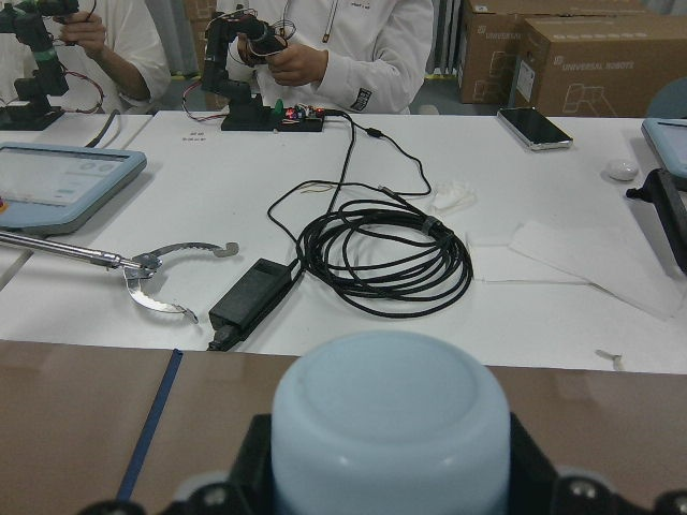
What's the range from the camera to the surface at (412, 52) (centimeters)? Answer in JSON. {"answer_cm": 124}
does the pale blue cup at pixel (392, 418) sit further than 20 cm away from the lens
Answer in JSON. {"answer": false}
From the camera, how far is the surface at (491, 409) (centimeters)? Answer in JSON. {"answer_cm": 12}
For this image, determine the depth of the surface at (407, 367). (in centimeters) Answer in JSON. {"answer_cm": 13}
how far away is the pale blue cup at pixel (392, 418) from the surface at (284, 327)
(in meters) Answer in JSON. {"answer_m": 0.48}
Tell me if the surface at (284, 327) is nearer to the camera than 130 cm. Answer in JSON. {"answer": true}
